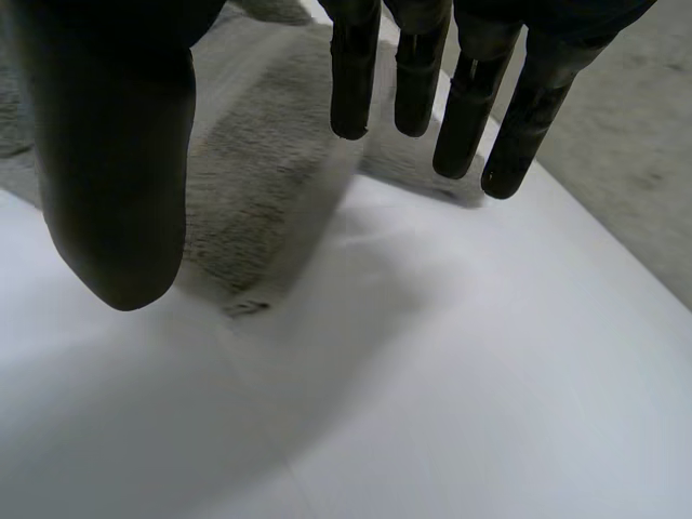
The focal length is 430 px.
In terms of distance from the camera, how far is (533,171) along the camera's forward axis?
1.721 ft

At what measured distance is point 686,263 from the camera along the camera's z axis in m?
0.486

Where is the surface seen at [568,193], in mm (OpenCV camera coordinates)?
(293, -82, 550)

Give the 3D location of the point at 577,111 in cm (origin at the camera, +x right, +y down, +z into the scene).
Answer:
(29.7, -18.1, 53.2)

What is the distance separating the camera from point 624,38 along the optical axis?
1.604 ft

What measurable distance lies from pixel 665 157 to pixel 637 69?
0.106 metres

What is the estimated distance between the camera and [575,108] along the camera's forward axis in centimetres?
53.3

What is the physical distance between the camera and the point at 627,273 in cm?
45.1

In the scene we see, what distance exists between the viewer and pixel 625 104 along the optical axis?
1.635ft

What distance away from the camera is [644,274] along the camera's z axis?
0.487m

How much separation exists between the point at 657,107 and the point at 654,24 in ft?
0.296

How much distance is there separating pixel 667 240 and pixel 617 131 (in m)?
0.142

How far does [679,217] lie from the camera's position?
48.3 centimetres

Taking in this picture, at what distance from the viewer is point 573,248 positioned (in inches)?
16.01

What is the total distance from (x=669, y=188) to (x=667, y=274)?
0.329 feet

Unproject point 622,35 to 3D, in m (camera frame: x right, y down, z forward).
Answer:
(0.325, -0.257, 0.490)
